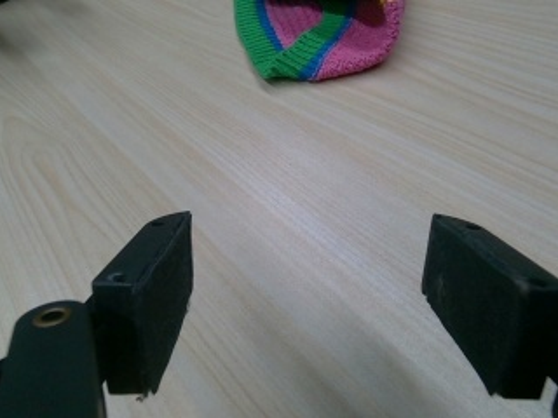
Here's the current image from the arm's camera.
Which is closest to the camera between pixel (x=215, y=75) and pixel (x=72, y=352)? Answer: Pixel (x=72, y=352), it seems.
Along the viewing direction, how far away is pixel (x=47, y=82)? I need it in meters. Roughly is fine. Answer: I'd say 0.26 meters.
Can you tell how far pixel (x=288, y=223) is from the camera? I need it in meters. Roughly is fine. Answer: Approximately 0.16 meters.
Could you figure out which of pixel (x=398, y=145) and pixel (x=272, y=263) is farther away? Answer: It's pixel (x=398, y=145).
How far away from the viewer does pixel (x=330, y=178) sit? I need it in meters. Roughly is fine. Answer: Approximately 0.17 meters.
